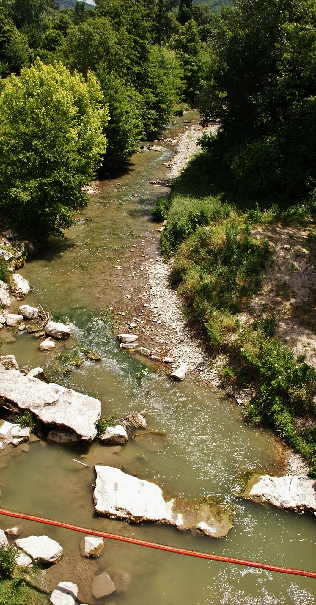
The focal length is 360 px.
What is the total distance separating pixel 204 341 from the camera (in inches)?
469

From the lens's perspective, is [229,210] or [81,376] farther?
[229,210]

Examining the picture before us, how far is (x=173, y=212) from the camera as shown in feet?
60.1

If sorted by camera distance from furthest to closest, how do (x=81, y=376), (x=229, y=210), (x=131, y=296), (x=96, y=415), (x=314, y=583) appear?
(x=229, y=210), (x=131, y=296), (x=81, y=376), (x=96, y=415), (x=314, y=583)

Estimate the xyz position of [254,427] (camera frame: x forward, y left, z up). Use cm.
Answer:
(958, -257, -330)

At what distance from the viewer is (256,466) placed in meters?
8.59

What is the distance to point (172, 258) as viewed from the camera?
16.3m

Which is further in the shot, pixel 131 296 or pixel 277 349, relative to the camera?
pixel 131 296

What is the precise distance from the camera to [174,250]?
16562mm

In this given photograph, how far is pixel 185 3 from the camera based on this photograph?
212ft

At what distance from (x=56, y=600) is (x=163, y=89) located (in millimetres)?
37018

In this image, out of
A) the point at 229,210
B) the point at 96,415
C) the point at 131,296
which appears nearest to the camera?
the point at 96,415

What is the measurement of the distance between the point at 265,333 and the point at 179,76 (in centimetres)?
4096

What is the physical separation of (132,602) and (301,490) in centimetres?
415

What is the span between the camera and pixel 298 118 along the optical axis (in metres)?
17.4

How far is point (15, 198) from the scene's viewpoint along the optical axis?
14.6 m

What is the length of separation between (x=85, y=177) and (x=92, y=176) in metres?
0.53

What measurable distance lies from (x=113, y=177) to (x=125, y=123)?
12.0ft

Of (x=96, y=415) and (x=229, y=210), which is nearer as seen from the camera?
(x=96, y=415)

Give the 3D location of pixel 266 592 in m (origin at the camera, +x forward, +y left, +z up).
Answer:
(6.54, -1.95, -5.24)

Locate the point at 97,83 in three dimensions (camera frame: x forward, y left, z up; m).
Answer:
(21.70, 3.64, 13.15)

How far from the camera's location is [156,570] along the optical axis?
6.71 meters

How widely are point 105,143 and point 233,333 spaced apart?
14.6 m
